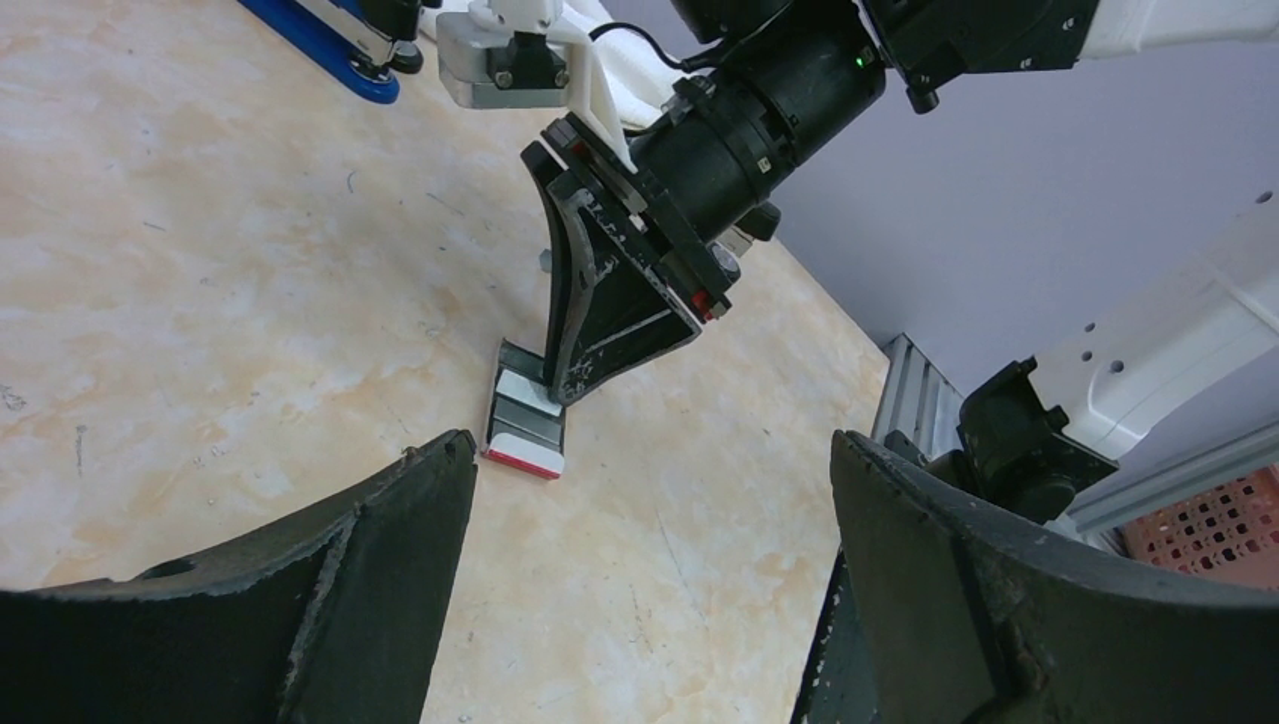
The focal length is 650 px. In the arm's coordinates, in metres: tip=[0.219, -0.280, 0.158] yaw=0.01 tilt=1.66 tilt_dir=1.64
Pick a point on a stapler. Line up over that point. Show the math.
Stapler: pixel (358, 33)
Going straight down, the gripper lands at: (414, 661)
Error right in the picture: about -0.139 m
Error up in the picture: about 0.314 m
Picture right, in the arm's axes = (cos(yaw), sin(yaw)) = (cos(0.01), sin(0.01)) = (1.000, 0.010)
Picture up, in the arm's axes = (-sin(yaw), cos(yaw)) = (-0.010, 1.000)
Move = error right * picture right + error up * picture up = -0.139 * (1.000, 0.010) + 0.314 * (-0.010, 1.000) = (-0.142, 0.313) m
Target = tip + move = (0.219, -0.280) + (-0.142, 0.313) = (0.077, 0.033) m
Distance to move = sqrt((-0.142)^2 + 0.313^2) = 0.344 m
Lined up before the move (within 0.02 m)? 0.344 >= 0.02, so no
